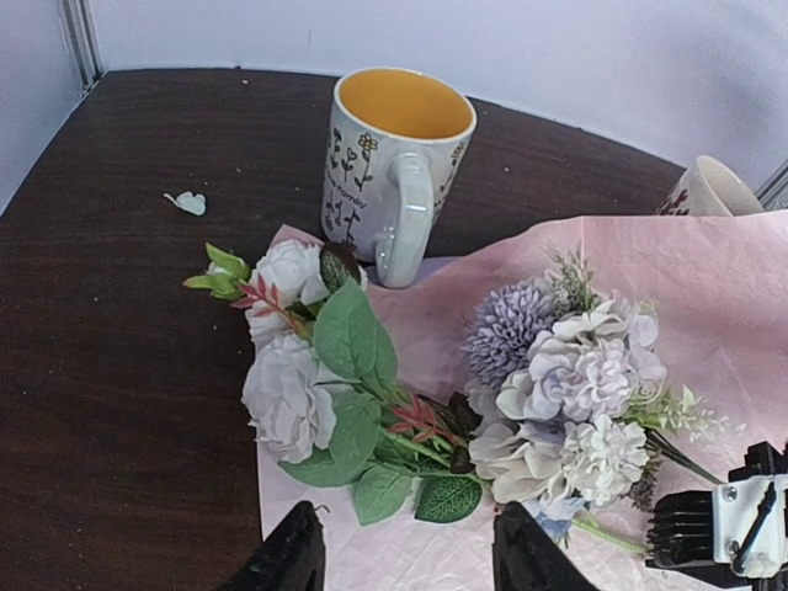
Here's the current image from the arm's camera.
For a student exercise: find the displacement, in the gripper frame, from the fingertips to the cream mug located at (708, 192).
A. 0.222 meters left, then 0.064 meters up, then 0.195 meters forward B. 0.222 meters right, then 0.064 meters up, then 0.195 meters forward C. 0.222 meters left, then 0.064 meters down, then 0.195 meters forward D. 0.222 meters right, then 0.064 meters down, then 0.195 meters forward
Answer: B
How close are the fingertips to the white rose stem located at (288, 393), distance-wise?
A. 0.116 meters B. 0.042 meters C. 0.070 meters D. 0.192 meters
Answer: A
